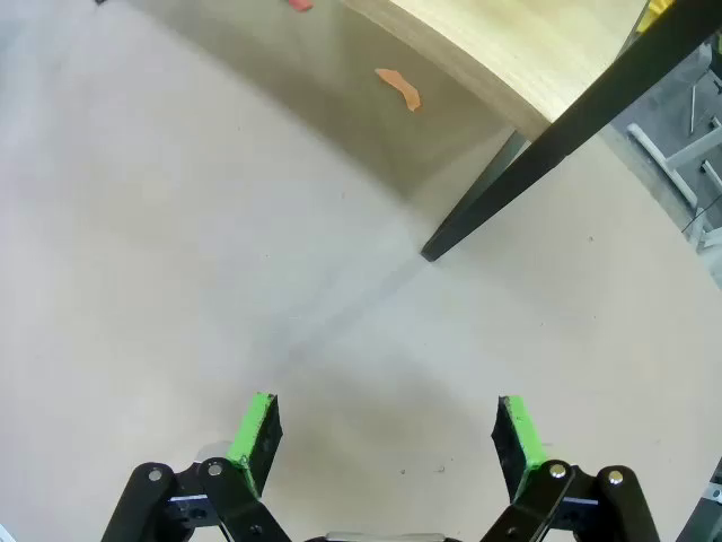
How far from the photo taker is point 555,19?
12.1 centimetres

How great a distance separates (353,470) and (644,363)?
9.85 inches

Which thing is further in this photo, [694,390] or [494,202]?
[694,390]

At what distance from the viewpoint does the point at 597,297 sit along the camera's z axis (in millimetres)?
280

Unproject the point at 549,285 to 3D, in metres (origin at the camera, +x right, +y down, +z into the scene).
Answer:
(0.139, 0.004, 0.276)

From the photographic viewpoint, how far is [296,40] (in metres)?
0.287

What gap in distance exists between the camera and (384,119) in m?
0.282

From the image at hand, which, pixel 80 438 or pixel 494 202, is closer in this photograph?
pixel 494 202

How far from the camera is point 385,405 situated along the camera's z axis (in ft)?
0.820

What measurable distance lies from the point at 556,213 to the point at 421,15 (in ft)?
0.726

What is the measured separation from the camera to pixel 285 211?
26.3 centimetres

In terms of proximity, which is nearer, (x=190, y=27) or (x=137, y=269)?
(x=137, y=269)

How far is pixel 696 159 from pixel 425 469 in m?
2.081

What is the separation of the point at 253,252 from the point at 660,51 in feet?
0.784

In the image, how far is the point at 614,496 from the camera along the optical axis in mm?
73

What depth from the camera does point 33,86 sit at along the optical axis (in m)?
0.255

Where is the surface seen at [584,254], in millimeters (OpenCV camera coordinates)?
(176, -20, 284)

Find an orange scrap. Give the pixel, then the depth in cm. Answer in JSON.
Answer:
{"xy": [399, 85], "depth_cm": 28.7}
